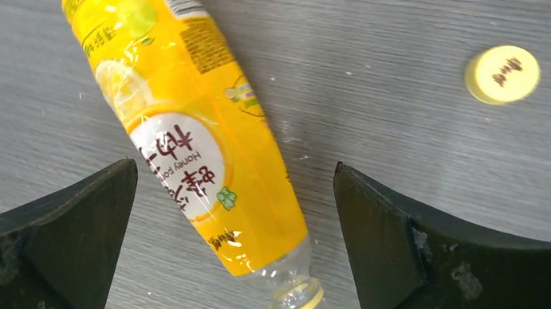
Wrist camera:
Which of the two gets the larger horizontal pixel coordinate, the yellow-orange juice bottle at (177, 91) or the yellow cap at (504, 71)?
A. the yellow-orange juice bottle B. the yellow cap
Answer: B. the yellow cap
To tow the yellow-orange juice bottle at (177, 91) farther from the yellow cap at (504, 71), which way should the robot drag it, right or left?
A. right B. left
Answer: B. left
